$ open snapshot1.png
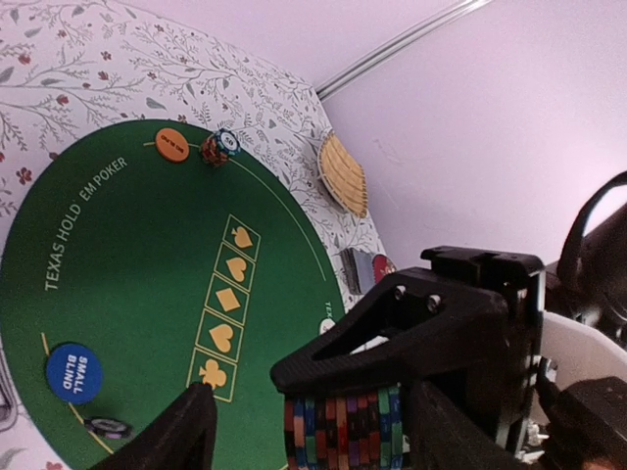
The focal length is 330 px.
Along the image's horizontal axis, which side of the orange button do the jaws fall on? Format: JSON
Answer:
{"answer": "right"}
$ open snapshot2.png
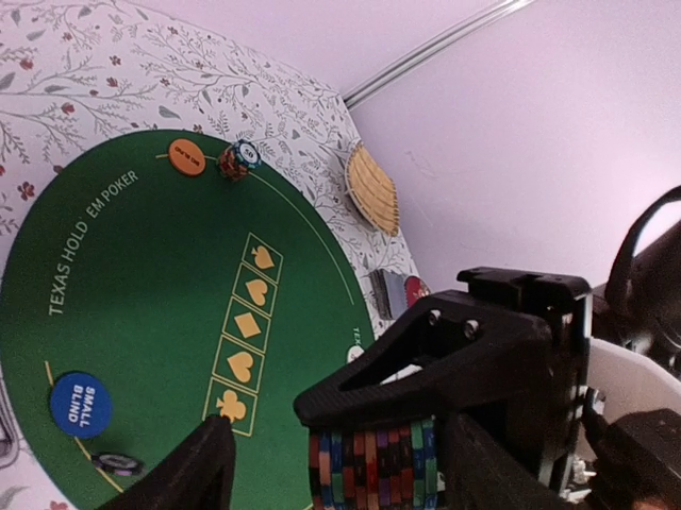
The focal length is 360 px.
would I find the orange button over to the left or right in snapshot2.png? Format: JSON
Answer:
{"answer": "left"}
